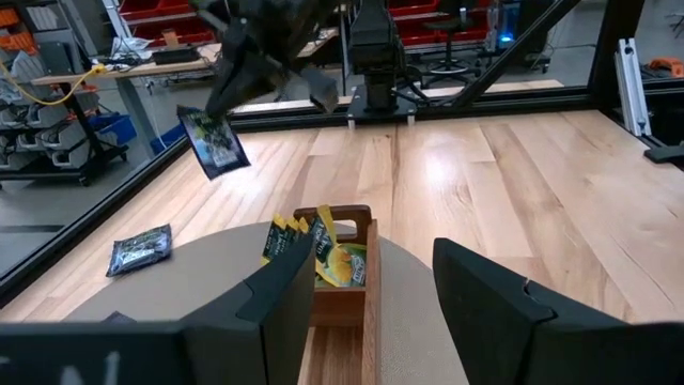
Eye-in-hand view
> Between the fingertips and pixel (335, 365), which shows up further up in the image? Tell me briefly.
In the image, the fingertips appear further up.
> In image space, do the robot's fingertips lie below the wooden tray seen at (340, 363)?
No.
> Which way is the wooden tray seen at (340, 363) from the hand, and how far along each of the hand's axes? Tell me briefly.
Estimate: 1 centimetre left, 14 centimetres down and 9 centimetres forward.
